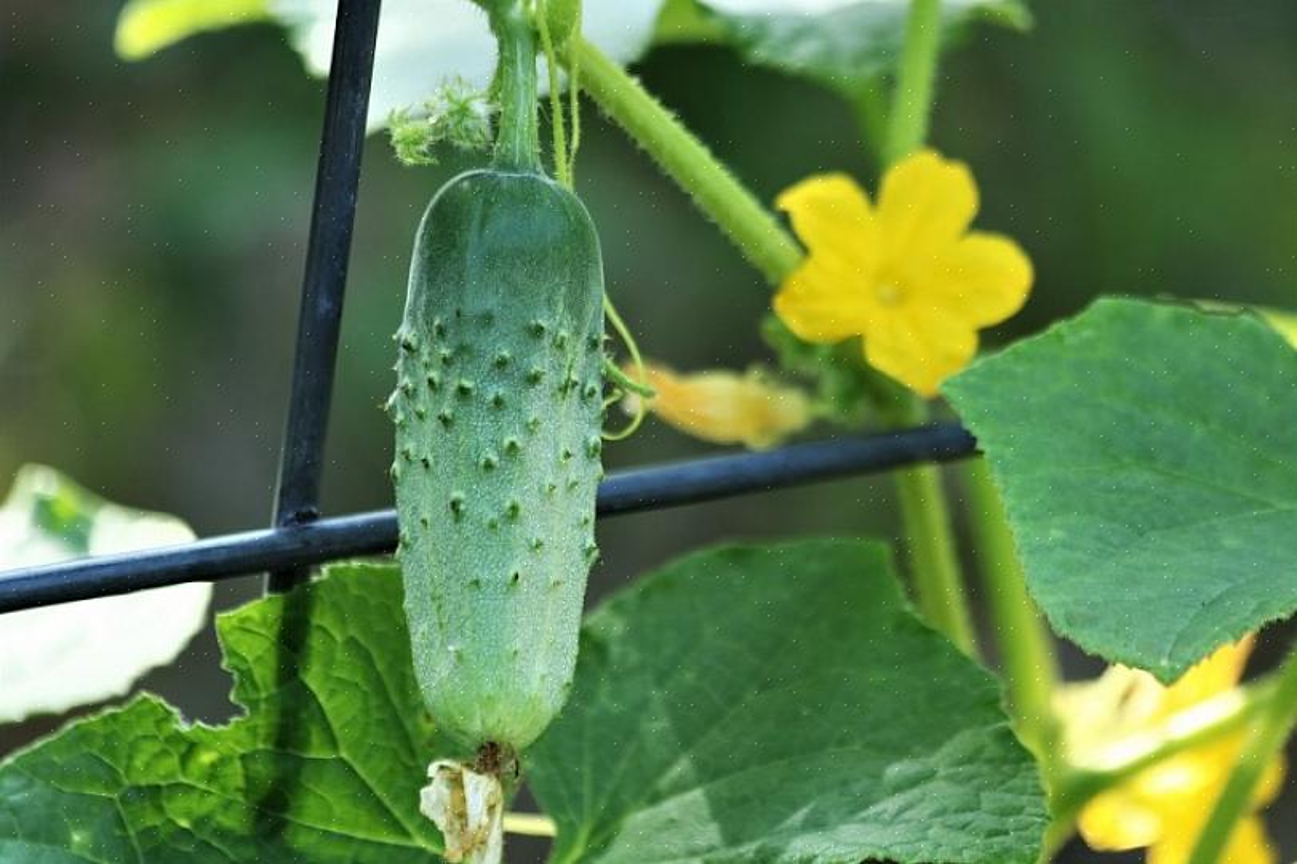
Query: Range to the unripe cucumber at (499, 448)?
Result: about 46.9 cm
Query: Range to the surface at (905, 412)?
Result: about 60.2 cm
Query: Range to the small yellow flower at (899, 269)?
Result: about 59.3 cm
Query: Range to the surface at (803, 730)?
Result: about 54.3 cm
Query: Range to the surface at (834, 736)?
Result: about 53.9 cm
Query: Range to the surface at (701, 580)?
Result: about 56.8 cm
